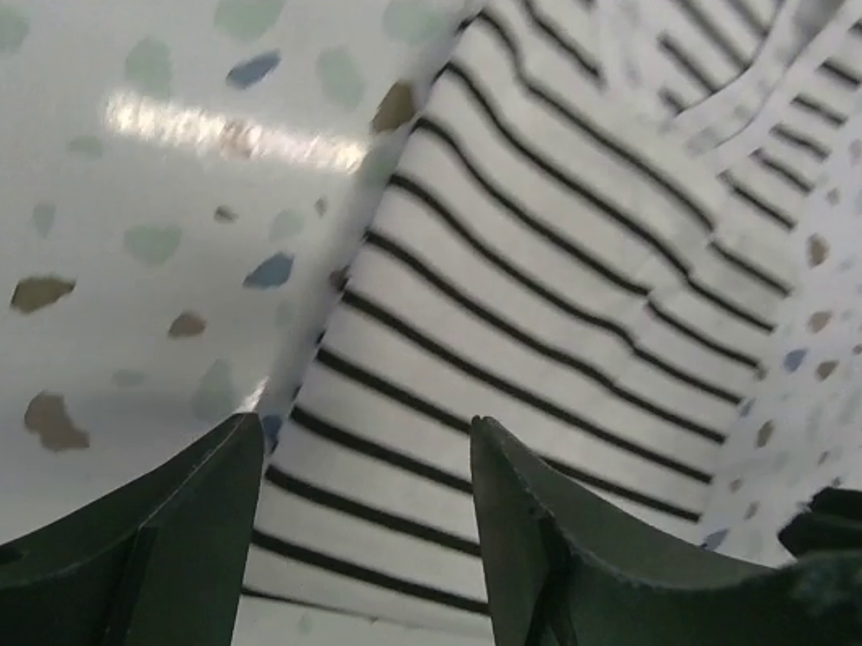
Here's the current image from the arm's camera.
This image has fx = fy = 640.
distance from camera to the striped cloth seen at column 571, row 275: 245 millimetres
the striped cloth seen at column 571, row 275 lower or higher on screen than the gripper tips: higher
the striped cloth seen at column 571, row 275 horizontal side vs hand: right
